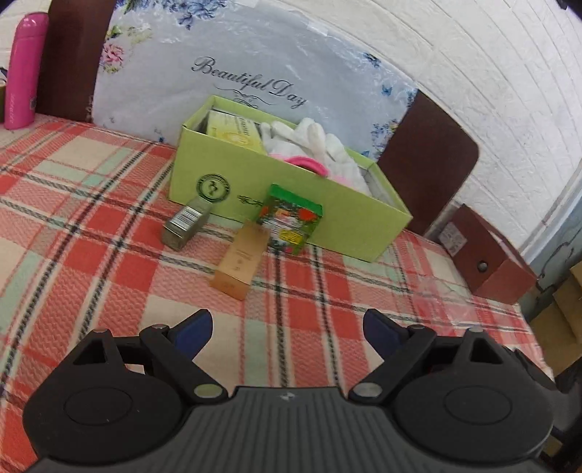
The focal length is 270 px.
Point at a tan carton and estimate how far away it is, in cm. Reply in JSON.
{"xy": [240, 266], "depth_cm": 22.4}
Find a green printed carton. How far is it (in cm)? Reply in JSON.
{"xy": [291, 226], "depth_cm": 27.8}
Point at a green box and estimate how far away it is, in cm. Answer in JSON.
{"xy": [291, 204], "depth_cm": 26.1}
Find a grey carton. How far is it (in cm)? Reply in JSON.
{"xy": [186, 227], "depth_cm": 22.7}
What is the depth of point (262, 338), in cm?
20.9
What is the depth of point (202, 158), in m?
0.242
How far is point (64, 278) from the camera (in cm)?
15.8
